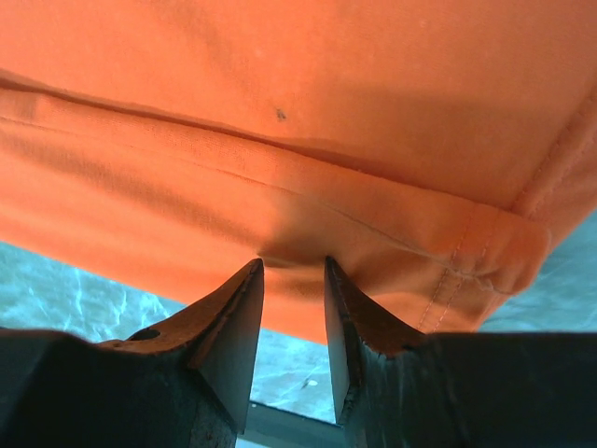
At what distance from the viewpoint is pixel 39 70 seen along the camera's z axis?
0.123 metres

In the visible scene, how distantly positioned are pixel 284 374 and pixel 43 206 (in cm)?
17.1

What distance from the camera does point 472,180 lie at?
104mm

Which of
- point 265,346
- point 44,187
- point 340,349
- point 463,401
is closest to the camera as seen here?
point 463,401

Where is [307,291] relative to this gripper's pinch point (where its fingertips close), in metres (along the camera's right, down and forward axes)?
(0.006, 0.011, 0.006)

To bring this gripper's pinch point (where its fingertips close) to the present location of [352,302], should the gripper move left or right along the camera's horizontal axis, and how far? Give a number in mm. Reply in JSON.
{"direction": "right", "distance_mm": 18}

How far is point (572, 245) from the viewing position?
0.371ft

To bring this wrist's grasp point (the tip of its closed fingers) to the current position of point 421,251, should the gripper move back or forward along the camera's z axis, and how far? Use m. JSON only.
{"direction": "back", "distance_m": 0.029}

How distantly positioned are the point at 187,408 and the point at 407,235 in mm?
82

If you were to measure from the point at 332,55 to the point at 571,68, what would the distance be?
0.055 metres

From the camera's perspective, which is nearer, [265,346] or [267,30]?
[267,30]

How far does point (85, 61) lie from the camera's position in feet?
0.377

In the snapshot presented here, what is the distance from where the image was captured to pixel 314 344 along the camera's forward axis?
20.2cm

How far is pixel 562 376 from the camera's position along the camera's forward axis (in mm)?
31

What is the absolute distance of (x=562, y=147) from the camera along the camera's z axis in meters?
0.091

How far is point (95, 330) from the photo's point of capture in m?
0.281

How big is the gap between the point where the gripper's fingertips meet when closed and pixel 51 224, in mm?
123

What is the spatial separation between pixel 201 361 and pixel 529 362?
0.056 meters

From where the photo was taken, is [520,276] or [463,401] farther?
[520,276]

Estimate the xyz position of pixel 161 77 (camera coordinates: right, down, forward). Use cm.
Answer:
(-4.4, -4.4, 11.1)

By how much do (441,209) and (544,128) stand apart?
0.033 meters

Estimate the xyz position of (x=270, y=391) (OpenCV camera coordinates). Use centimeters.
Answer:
(-2.6, 12.8, 27.6)

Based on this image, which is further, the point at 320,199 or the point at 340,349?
the point at 320,199

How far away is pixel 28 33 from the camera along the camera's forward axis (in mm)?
115

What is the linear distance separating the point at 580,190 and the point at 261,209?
9.6 centimetres

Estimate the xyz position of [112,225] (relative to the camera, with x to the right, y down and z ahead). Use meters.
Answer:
(-0.086, 0.001, 0.162)

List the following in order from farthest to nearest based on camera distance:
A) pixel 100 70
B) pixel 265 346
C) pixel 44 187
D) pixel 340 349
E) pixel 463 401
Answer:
pixel 265 346 > pixel 44 187 > pixel 100 70 > pixel 340 349 > pixel 463 401
